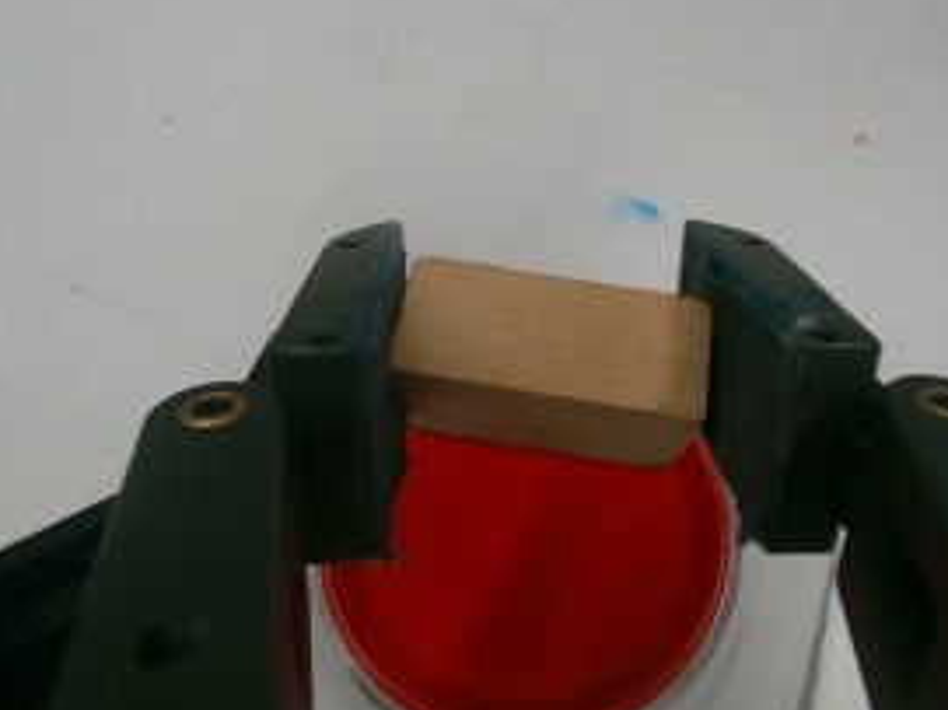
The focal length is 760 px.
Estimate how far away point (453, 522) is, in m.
0.142
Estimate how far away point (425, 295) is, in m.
0.090
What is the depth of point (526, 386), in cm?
8.6
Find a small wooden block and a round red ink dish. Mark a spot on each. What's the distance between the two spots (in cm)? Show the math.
Small wooden block: pixel (554, 358), depth ≈ 8.8 cm
Round red ink dish: pixel (550, 589), depth ≈ 13.5 cm
Gap across the image ≈ 4.3 cm
Depth gap = 13.5 − 8.8 = 4.7 cm
Total distance = √(gap across the image² + depth gap²) = √(4.3² + 4.7²) = 6.4 cm
